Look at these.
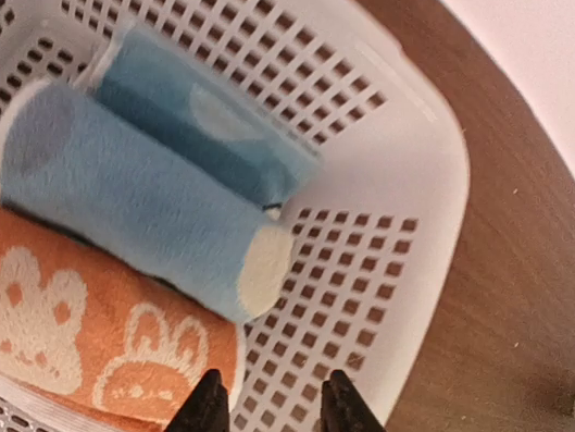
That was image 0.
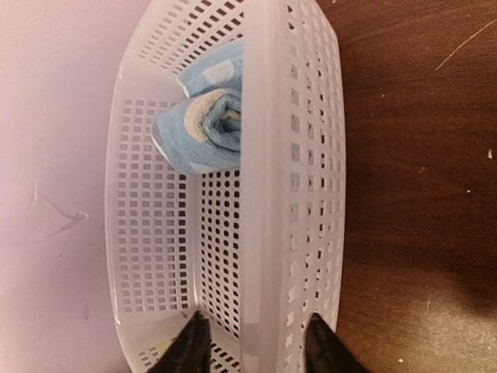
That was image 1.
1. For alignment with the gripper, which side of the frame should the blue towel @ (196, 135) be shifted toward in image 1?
right
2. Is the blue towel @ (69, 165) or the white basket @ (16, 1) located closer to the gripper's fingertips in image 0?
the blue towel
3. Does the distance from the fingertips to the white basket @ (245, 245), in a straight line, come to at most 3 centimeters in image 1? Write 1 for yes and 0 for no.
0
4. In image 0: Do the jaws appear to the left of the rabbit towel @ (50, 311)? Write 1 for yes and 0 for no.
0
